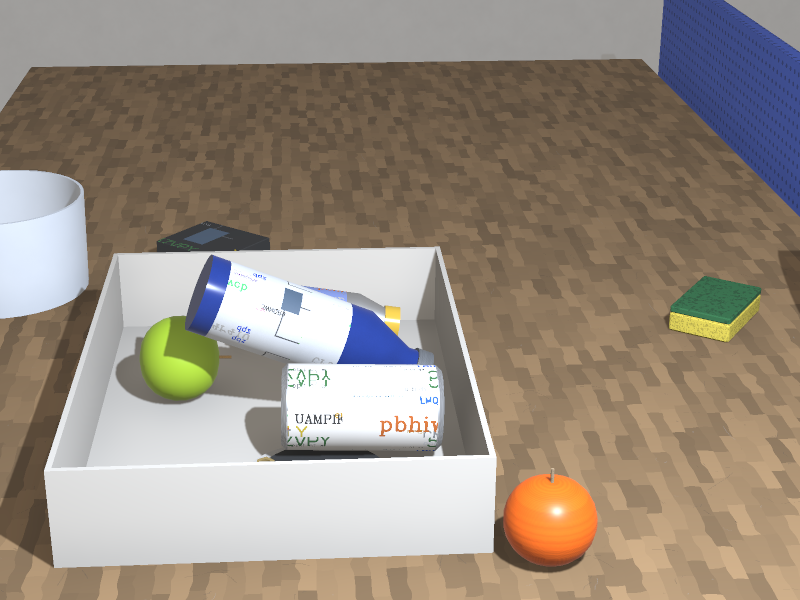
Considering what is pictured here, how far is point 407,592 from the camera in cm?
93.8

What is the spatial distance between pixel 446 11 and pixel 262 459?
3116mm

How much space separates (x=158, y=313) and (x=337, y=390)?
32.4 centimetres

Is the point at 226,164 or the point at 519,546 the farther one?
the point at 226,164

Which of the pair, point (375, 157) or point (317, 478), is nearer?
point (317, 478)

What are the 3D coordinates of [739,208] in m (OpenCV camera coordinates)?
(0.395, -0.107, 1.652)

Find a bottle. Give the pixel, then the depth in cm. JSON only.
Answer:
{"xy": [290, 320], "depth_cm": 109.4}

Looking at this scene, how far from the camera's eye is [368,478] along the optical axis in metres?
0.953

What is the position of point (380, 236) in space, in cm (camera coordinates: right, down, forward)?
(-2.1, -7.0, 156.0)

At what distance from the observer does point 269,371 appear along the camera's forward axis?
1.239 meters

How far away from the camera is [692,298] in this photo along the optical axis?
4.391 ft

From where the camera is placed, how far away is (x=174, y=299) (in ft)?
4.326

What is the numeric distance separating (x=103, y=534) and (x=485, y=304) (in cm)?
53.8

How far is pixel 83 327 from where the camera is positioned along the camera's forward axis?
1.331m

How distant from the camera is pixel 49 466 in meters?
0.940

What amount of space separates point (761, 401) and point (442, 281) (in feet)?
0.960

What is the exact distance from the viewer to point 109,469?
937 millimetres

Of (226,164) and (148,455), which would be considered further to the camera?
(226,164)
